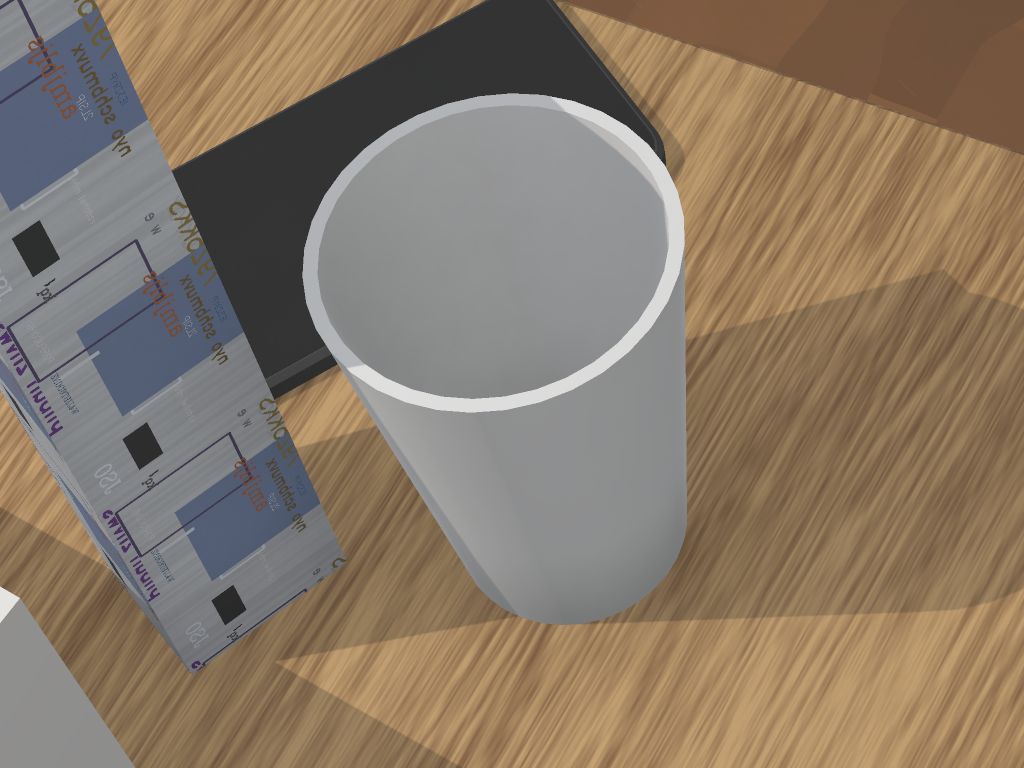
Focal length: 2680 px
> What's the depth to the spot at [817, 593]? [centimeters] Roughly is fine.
59 cm
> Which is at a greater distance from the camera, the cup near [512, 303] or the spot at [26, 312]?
the cup near [512, 303]
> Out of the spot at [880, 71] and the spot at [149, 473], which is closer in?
the spot at [149, 473]
